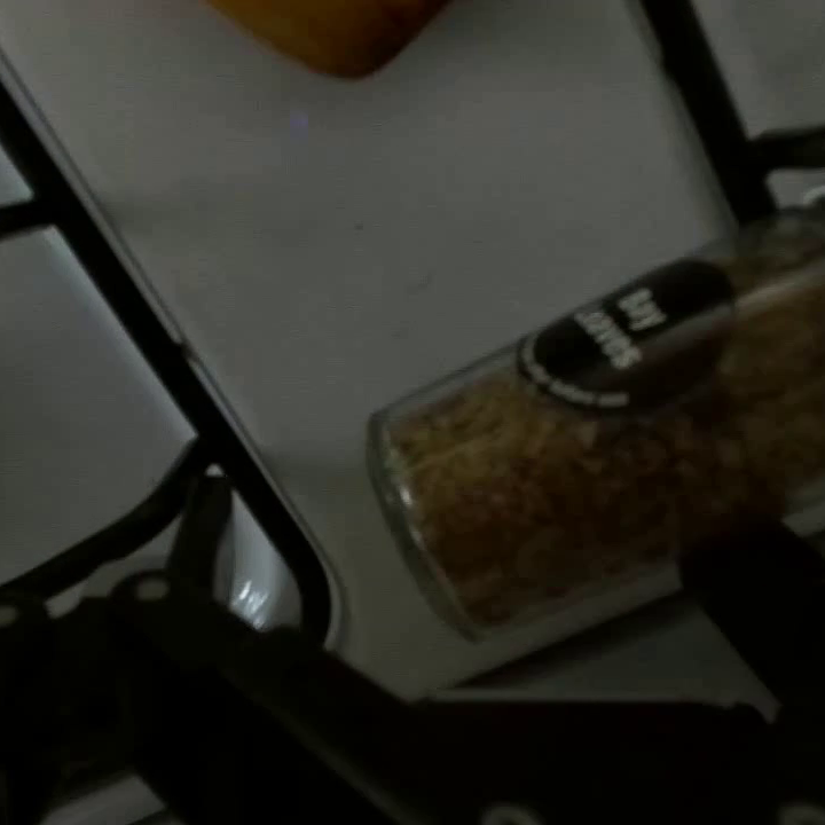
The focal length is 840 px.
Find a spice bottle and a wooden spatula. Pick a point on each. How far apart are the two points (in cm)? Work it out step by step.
Spice bottle: pixel (801, 356), depth ≈ 11.2 cm
Wooden spatula: pixel (343, 36), depth ≈ 13.0 cm
Gap in the image plane ≈ 7.9 cm
Depth gap = 13.0 - 11.2 = 1.8 cm
Straight-line distance = √(gap in the image plane² + depth gap²) = √(7.9² + 1.8²) = 8.1 cm
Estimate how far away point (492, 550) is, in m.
0.119
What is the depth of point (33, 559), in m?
0.209
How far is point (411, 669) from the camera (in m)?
0.186
